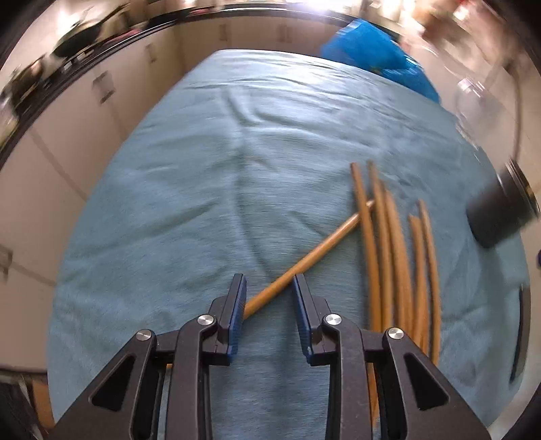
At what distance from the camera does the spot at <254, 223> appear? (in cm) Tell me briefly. Around 14.9 cm.
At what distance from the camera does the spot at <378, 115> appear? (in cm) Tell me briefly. Around 24.2 cm.
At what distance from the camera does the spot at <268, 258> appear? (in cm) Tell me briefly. Around 13.7 cm.
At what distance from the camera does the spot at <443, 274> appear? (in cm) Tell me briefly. Around 13.8 cm.
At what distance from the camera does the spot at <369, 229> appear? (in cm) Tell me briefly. Around 14.8 cm.
